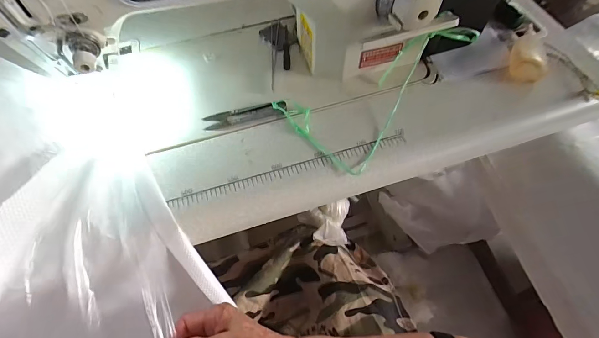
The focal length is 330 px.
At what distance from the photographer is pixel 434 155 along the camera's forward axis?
1.229ft

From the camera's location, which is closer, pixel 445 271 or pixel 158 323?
pixel 158 323

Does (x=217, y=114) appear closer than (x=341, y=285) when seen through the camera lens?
Yes

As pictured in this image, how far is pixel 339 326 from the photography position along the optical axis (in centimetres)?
43.0

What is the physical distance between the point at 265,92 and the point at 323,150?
0.359 ft

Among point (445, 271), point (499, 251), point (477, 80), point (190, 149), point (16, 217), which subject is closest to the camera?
point (16, 217)

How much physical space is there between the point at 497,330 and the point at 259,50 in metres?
0.797

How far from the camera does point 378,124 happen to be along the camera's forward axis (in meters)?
0.386

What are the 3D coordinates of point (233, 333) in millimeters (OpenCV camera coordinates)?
(-61, 152, 310)

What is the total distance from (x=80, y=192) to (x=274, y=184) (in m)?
0.195

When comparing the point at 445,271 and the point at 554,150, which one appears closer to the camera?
the point at 554,150

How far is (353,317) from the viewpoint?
1.436 ft

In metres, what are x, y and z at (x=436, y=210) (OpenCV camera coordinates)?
(0.325, 0.099, 0.791)

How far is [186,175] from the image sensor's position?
0.360 m

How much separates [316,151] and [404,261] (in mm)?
612

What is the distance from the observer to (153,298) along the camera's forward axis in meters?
0.321

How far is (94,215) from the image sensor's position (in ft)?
1.084

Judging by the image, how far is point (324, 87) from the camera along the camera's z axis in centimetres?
41.9

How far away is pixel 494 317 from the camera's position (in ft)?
2.547

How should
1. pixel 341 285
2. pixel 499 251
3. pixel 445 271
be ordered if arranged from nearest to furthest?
1. pixel 341 285
2. pixel 499 251
3. pixel 445 271

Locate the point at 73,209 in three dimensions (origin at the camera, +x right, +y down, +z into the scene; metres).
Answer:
(-0.221, 0.040, 0.327)

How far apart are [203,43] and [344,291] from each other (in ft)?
1.296

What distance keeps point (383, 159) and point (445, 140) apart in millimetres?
75
